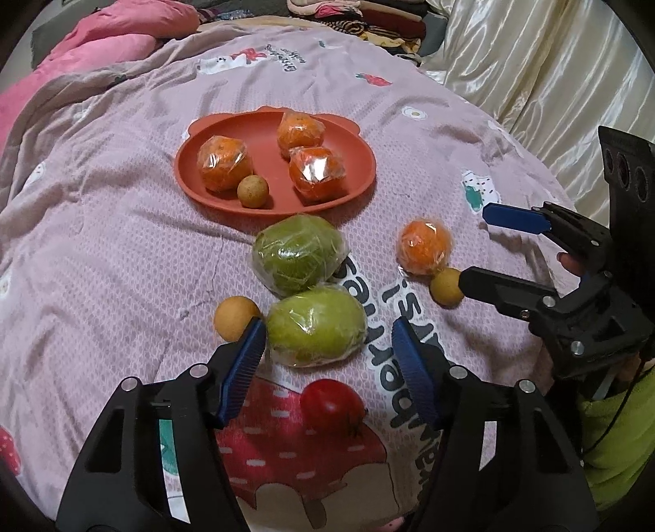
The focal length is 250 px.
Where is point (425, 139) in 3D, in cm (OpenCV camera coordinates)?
(11.0, -13.6, 24.1)

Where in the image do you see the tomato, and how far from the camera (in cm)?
[332,405], 10.4 cm

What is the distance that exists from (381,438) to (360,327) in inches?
2.51

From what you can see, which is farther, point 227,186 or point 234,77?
point 234,77

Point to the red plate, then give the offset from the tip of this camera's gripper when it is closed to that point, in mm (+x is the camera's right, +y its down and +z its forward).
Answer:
(270, 135), offset (-51, -149, 74)

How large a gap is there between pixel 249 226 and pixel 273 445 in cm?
12.9

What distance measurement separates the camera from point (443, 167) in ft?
0.728

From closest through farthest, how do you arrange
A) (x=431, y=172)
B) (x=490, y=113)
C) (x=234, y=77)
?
(x=431, y=172)
(x=234, y=77)
(x=490, y=113)

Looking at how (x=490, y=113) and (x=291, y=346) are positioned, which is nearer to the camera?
(x=291, y=346)

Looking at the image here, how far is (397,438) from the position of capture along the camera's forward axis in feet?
0.348

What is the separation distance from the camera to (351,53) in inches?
17.80

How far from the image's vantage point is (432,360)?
81 millimetres

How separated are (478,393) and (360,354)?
8.1cm

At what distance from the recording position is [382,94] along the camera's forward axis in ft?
0.938

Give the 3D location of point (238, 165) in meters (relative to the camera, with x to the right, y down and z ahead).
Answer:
(-0.062, -0.067, 0.159)

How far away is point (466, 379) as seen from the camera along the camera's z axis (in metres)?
0.066

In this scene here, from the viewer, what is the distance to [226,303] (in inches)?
4.68

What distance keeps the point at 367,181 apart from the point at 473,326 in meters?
0.129

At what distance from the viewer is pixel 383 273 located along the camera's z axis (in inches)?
6.37
